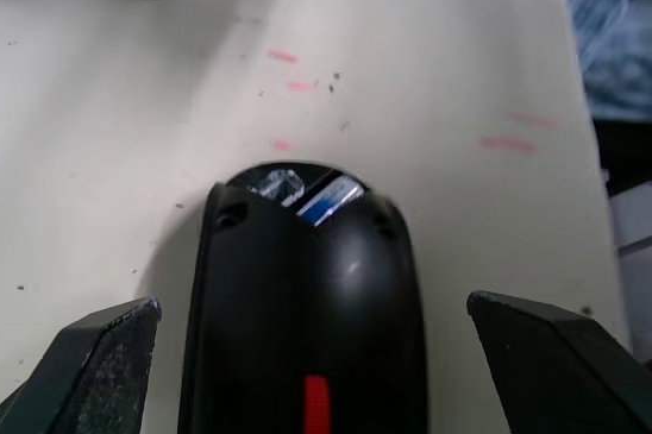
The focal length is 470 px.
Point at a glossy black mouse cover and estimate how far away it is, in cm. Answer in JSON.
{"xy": [303, 412], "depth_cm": 10.0}
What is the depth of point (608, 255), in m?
0.16
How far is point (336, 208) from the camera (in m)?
0.13
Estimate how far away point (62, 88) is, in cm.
17.7
